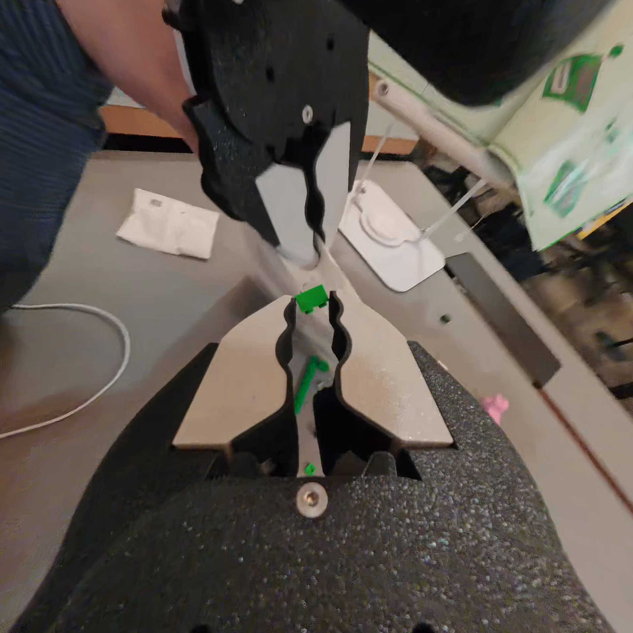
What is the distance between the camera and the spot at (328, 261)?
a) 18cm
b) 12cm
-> a)
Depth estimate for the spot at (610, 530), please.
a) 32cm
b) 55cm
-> a)
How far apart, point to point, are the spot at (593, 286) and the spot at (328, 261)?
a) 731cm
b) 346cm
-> b)
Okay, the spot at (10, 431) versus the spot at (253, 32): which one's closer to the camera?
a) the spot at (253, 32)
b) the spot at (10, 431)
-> a)
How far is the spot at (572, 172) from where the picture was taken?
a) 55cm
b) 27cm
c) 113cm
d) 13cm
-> b)
